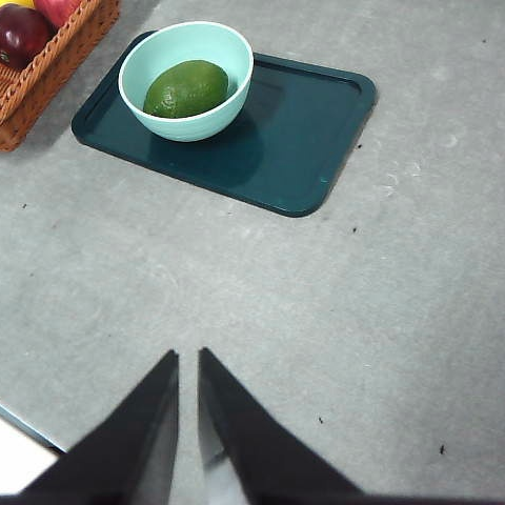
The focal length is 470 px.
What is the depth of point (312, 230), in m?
0.386
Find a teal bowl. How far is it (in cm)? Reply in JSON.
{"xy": [233, 55], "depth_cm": 43.4}
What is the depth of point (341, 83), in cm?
44.9
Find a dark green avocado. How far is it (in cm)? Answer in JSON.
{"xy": [187, 88], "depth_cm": 41.2}
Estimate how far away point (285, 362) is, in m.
0.341
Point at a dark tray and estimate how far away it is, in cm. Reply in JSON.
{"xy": [303, 136], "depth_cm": 42.9}
